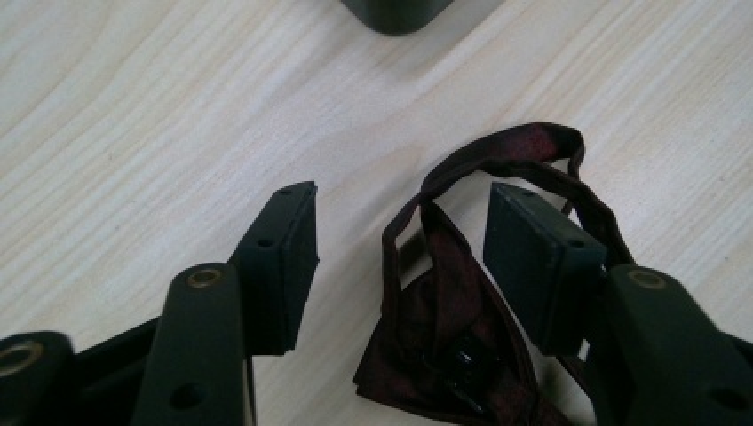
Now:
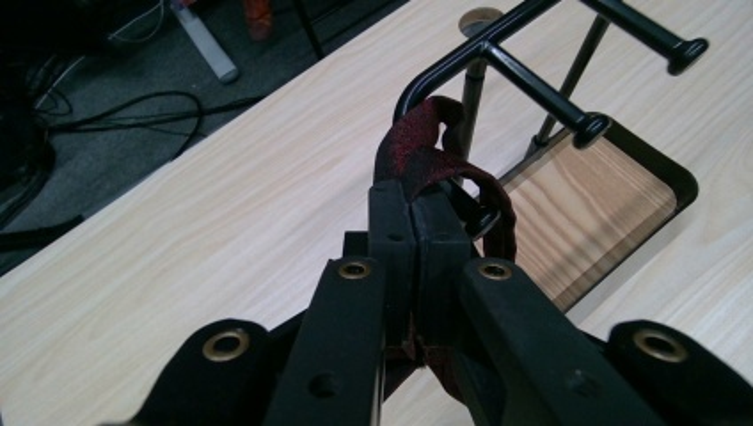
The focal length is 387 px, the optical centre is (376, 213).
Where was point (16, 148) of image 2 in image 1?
out of view
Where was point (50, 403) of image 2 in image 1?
out of view
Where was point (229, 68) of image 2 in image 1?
out of view
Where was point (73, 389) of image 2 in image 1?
out of view
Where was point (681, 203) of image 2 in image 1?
out of view
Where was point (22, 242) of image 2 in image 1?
out of view
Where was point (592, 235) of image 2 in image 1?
out of view
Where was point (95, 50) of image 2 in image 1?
out of view
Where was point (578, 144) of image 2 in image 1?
moved
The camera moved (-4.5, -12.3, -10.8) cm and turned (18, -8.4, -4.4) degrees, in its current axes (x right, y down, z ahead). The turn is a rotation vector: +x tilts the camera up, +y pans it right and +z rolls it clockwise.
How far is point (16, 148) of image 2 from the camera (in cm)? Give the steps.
Match in image 1: out of view, so can't triangulate
Depth by eye: about 121.0 cm
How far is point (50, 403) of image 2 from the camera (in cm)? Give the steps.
Match in image 1: out of view, so can't triangulate
Depth by eye: about 29.9 cm
